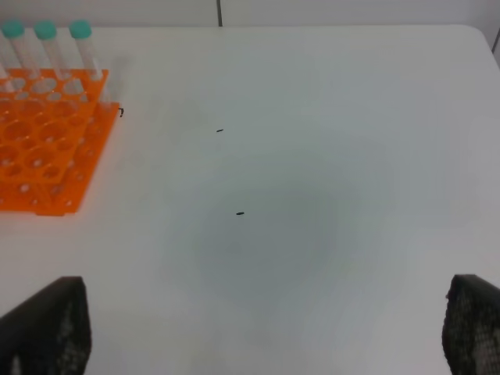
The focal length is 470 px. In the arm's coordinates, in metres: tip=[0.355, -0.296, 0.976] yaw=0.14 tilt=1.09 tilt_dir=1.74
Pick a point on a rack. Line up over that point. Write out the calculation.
Rack: at (39, 156)
Where the gripper would land: below the image
Offset right in the image ≈ -0.218 m
Offset up in the image ≈ 0.270 m
Image right, in the arm's axes = (cos(yaw), sin(yaw)) = (cos(0.14), sin(0.14)) = (0.990, 0.140)
Image up, in the arm's axes = (-sin(yaw), cos(yaw)) = (-0.140, 0.990)
Move = offset right * image right + offset up * image up = -0.218 * (0.990, 0.140) + 0.270 * (-0.140, 0.990) = (-0.254, 0.237) m
Target = tip + move = (0.355, -0.296) + (-0.254, 0.237) = (0.101, -0.059) m
Distance to move = sqrt((-0.254)^2 + 0.237^2) = 0.347 m
Already lined up (within 0.02 m)? 0.347 >= 0.02, so no
